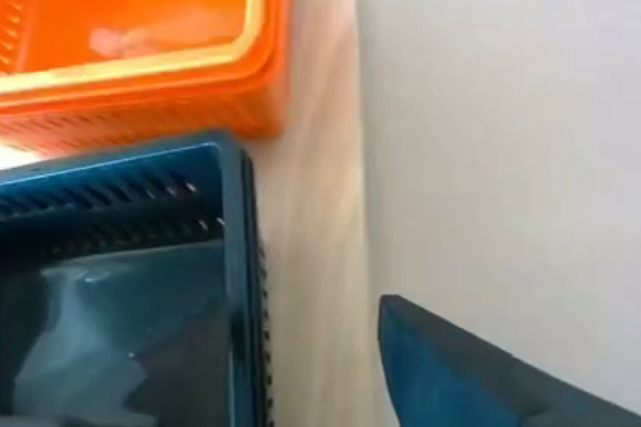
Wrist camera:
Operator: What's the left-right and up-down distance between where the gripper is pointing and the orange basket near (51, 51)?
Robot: Left by 11.6 cm, up by 5.5 cm.
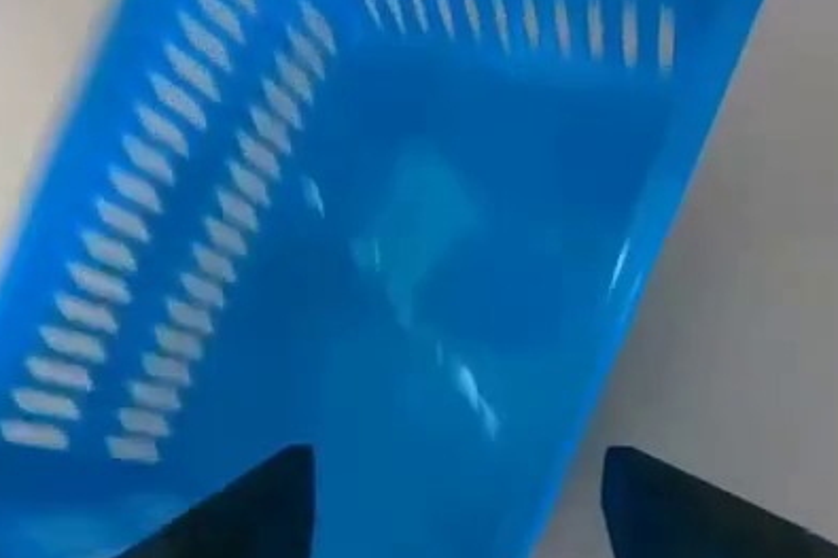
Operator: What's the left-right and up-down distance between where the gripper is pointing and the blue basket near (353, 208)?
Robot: Left by 2.4 cm, up by 2.7 cm.
